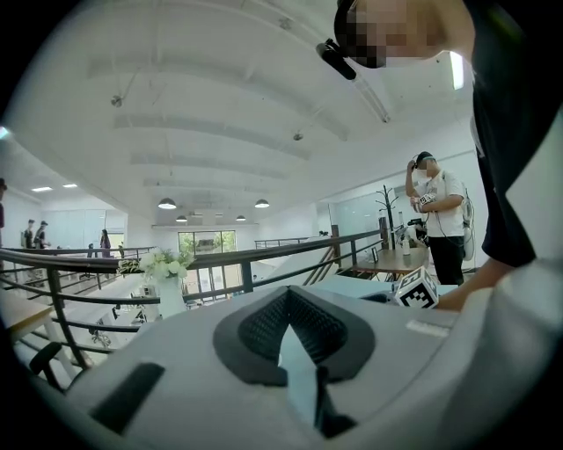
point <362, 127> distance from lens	2.78 metres
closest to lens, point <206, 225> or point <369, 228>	point <369, 228>
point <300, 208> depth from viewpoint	5.02 metres
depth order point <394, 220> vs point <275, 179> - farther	point <275, 179>
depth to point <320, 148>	3.85 metres
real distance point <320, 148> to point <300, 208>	2.26 metres
